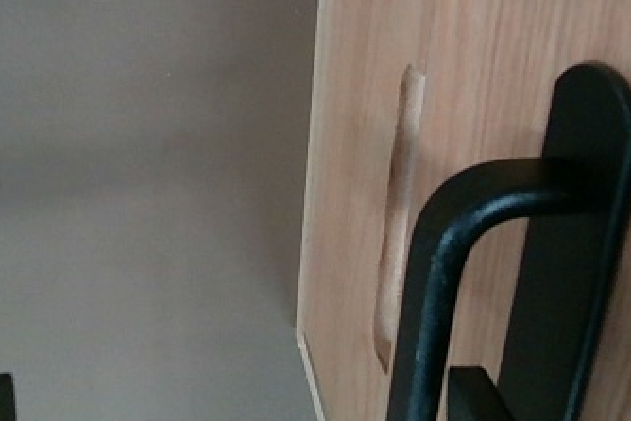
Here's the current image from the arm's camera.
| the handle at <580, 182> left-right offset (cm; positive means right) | +7 |
